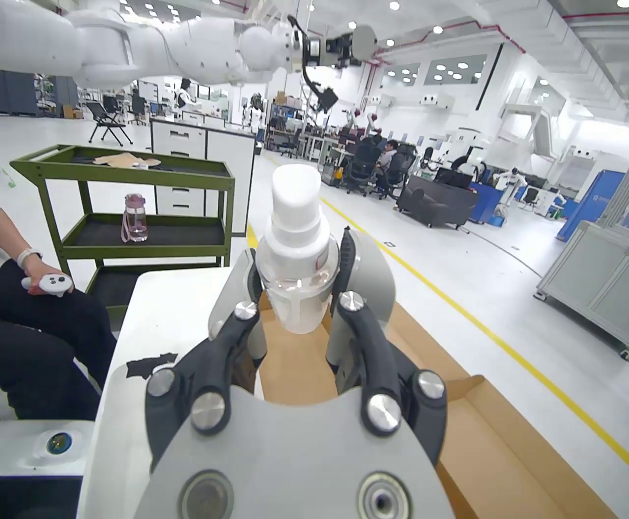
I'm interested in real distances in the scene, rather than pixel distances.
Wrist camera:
The distance separating the spot at 255,113 and the spot at 541,366 is roughly 5.9 m.
The spot at 237,23 lies at a distance from the spot at 359,95 of about 6.6 m.
From the lens, the spot at 237,23 is about 0.4 m away.
